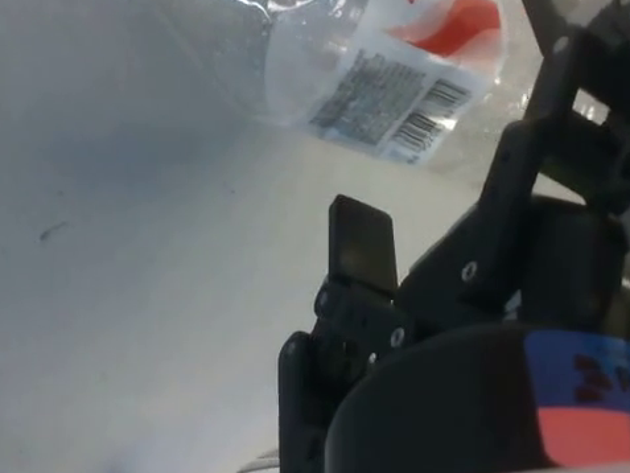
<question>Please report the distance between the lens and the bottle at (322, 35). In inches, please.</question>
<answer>8.6 in.</answer>
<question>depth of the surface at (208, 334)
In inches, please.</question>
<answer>16.9 in.</answer>
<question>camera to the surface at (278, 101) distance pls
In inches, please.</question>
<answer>9.4 in.</answer>
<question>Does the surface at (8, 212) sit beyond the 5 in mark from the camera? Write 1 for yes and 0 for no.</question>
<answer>1</answer>
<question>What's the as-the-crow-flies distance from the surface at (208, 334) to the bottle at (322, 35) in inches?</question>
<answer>9.6 in.</answer>
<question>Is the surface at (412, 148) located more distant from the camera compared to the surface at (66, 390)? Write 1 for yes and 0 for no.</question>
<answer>0</answer>
